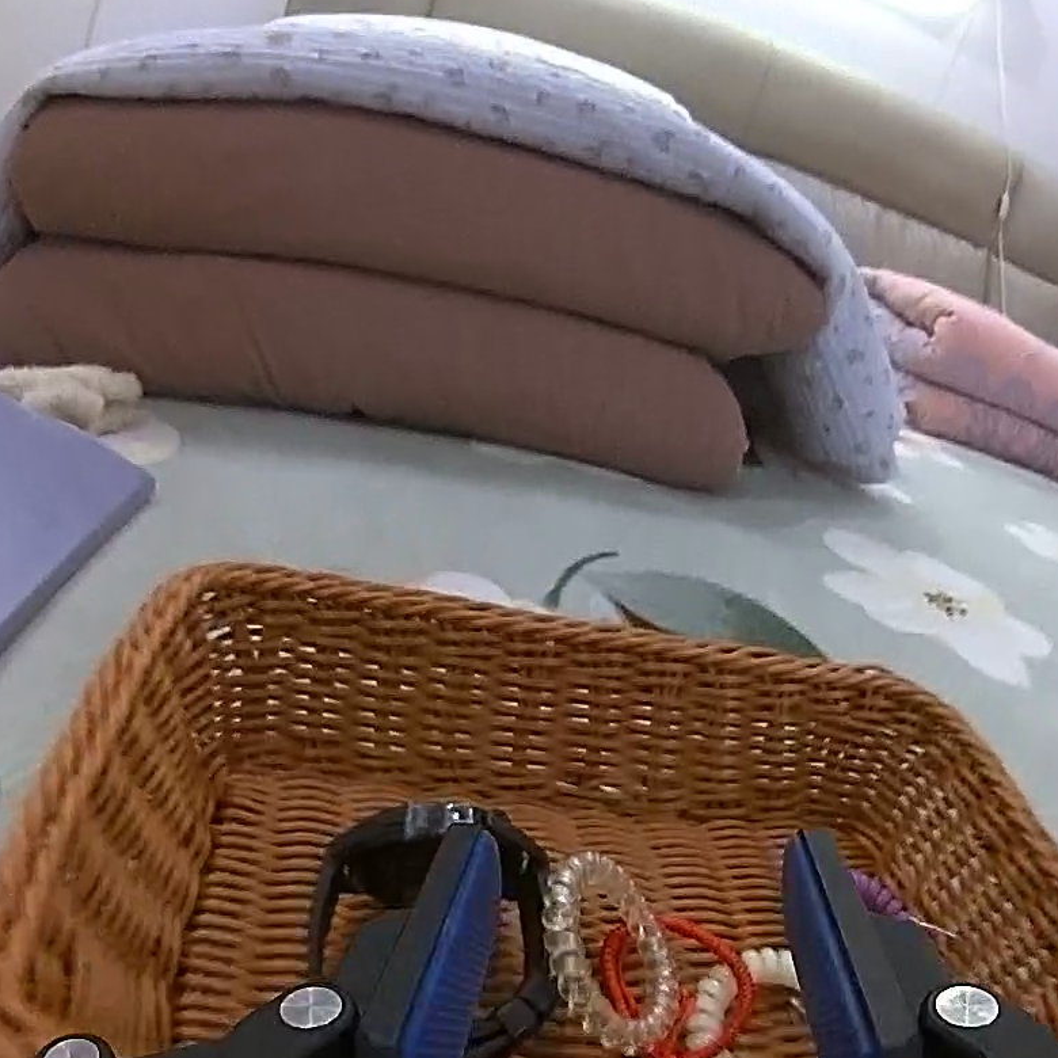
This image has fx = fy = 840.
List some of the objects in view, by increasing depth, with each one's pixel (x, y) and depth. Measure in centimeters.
1. white bead bracelet: [569, 962]; 17.9 cm
2. folded brown quilt: [380, 193]; 48.2 cm

